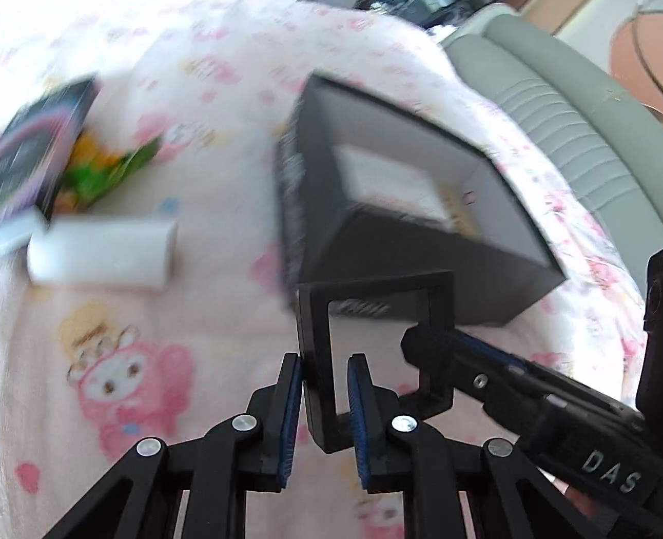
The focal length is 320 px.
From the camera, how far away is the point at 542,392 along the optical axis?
7.1 cm

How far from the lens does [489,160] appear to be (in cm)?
42.3

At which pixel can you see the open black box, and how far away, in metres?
[406, 235], 0.205 metres

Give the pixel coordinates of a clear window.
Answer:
[376,349]

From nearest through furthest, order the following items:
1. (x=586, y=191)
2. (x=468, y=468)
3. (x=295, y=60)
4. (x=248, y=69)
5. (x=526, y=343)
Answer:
(x=468, y=468)
(x=526, y=343)
(x=248, y=69)
(x=295, y=60)
(x=586, y=191)

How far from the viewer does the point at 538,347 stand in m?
0.34

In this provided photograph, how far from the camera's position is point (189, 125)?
285 millimetres

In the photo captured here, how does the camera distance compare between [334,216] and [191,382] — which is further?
[334,216]

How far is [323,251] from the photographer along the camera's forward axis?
0.21 m

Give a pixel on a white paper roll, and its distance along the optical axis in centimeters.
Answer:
[102,255], 15.5 centimeters

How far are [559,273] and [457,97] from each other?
2.067ft

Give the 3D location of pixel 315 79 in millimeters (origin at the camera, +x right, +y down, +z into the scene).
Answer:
(-15, -203, 294)

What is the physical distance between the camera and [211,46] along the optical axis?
0.41m

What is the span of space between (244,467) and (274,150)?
33.5 cm

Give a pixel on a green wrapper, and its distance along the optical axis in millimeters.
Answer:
[119, 174], 191 millimeters

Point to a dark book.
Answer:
(33, 153)

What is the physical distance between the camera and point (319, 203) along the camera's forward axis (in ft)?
0.73

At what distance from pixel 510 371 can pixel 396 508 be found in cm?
15.9

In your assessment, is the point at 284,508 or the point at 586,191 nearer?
the point at 284,508

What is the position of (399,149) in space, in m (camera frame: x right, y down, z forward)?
(0.095, -0.168, 0.412)

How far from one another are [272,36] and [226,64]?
28.2 centimetres

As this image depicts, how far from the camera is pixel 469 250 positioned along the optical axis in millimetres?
231
